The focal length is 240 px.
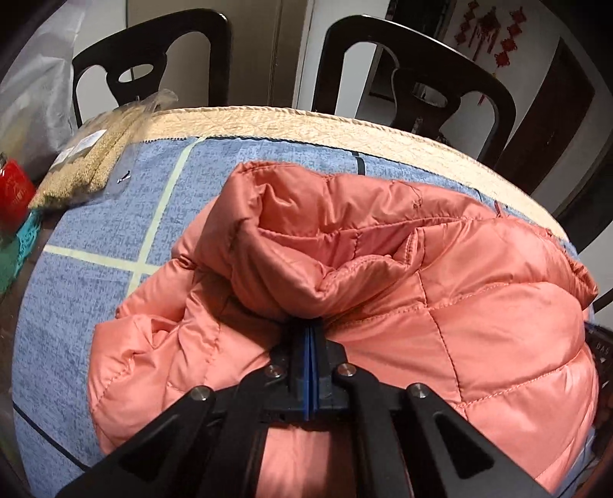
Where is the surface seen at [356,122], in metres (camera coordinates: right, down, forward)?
(0.071, -0.187, 0.269)

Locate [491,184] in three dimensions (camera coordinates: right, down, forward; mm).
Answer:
(298, -123, 270)

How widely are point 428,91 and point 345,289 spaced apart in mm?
423

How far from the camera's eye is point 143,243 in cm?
13.8

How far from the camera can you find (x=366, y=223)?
4.58 inches

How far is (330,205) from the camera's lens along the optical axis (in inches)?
4.60

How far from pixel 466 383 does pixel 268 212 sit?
5.22 inches

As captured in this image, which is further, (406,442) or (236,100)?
(236,100)

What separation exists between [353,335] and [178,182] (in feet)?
0.564

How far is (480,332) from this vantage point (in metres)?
0.106

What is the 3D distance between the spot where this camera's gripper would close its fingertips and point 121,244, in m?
0.141

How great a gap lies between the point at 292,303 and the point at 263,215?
42 mm

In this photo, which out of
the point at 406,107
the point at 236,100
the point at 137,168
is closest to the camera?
the point at 137,168

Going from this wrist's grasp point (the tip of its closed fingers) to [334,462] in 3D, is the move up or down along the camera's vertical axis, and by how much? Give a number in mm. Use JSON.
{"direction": "down", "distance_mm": 38}

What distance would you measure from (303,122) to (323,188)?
188 millimetres

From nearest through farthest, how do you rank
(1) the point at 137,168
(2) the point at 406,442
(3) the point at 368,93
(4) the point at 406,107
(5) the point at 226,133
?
(2) the point at 406,442
(1) the point at 137,168
(5) the point at 226,133
(4) the point at 406,107
(3) the point at 368,93

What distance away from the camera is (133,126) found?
193 mm

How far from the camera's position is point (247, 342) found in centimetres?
9.3

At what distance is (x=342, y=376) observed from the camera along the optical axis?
0.071 meters

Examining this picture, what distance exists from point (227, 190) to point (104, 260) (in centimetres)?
11.7

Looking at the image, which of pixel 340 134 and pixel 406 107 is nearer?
pixel 340 134

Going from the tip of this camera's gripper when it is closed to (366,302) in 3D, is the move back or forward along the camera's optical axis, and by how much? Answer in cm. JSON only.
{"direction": "back", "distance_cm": 2.0}

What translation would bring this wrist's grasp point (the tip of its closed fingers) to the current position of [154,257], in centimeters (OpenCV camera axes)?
(-9.9, -3.8, 0.4)

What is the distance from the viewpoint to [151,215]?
0.490ft

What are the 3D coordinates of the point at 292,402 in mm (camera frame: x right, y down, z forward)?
(-3, 44, 64)

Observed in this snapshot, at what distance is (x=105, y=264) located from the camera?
0.125 m

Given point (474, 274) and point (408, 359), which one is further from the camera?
point (474, 274)
